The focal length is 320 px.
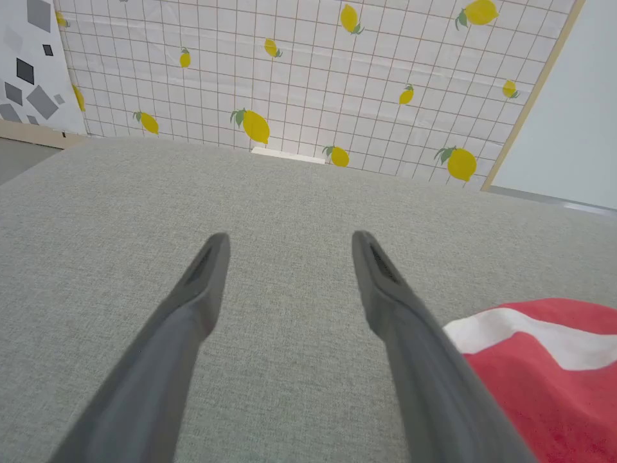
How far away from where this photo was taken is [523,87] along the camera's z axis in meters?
0.769

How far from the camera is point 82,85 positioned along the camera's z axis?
85.7 centimetres

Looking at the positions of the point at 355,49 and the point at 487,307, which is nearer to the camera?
the point at 487,307

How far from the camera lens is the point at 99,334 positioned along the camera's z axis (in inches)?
7.13

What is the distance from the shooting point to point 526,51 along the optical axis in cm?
72.5

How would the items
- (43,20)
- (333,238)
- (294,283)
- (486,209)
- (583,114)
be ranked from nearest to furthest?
(294,283) < (333,238) < (486,209) < (43,20) < (583,114)

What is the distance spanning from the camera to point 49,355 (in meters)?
0.167

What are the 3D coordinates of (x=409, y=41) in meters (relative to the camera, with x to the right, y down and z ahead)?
(0.232, -0.443, 0.735)

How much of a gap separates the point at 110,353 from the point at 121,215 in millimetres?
141

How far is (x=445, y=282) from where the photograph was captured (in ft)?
0.857

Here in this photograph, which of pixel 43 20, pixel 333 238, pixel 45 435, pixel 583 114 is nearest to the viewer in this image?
pixel 45 435

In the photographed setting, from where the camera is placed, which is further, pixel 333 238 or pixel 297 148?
pixel 297 148

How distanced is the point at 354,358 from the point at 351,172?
0.265 m

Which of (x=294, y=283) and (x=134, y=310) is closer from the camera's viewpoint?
(x=134, y=310)

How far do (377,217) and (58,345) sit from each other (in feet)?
0.901

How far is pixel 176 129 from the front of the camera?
91.9 cm

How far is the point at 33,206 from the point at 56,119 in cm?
94.1

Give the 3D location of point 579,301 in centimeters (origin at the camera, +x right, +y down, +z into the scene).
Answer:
(19.7, 5.1, 24.3)

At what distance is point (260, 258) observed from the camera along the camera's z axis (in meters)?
0.250

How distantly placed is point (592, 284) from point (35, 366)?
0.423 m

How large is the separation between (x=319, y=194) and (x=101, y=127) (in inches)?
37.32

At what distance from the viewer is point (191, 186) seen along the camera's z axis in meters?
0.319

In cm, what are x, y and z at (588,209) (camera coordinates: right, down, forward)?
(93.8, -7.5, 111.6)
